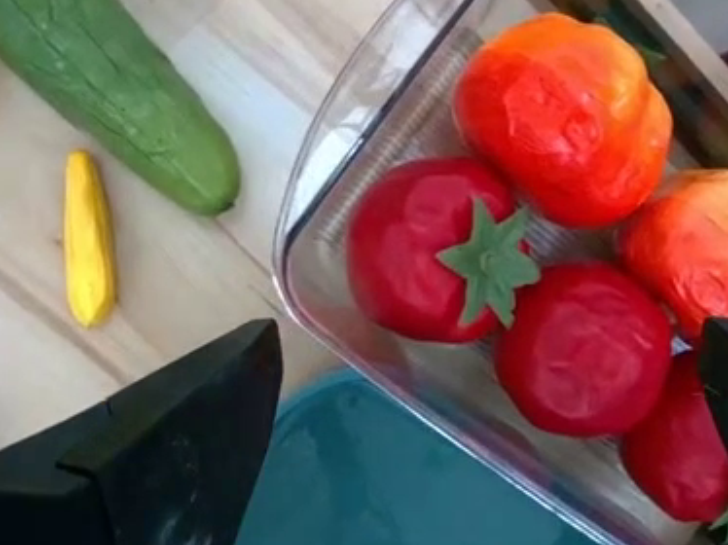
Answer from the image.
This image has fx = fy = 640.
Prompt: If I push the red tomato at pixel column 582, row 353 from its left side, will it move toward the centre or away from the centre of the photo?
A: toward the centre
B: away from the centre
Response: B

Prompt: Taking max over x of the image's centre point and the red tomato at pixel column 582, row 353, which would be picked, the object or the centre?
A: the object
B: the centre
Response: A

